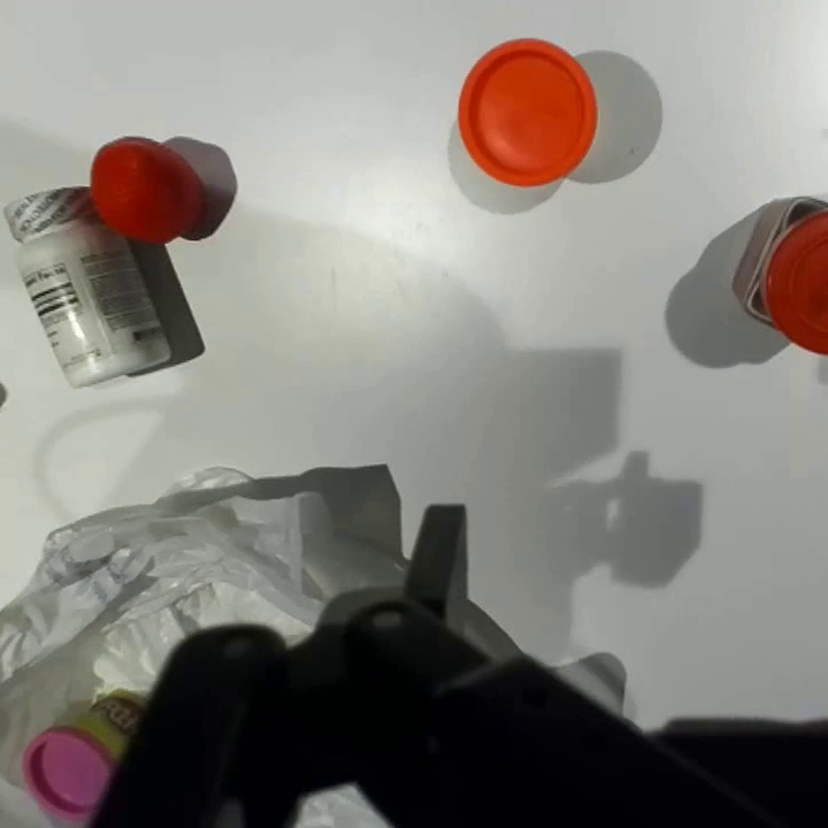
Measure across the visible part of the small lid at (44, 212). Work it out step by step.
True span ≈ 3.6 cm
Endpoints: (8, 223), (91, 199)
Apparent span = √((91 - 8)² + (223 - 199)²) = 86 px
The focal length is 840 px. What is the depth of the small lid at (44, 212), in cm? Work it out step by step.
Depth = focal length × true span / apparent span = 840 × 3.6 / 86 = 35.2 cm
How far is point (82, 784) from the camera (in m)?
0.422
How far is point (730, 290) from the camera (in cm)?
36.0
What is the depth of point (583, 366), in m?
0.379
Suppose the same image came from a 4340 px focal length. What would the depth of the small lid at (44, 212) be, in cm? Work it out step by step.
Depth = focal length × true span / apparent span = 4340 × 3.6 / 86 = 181.7 cm
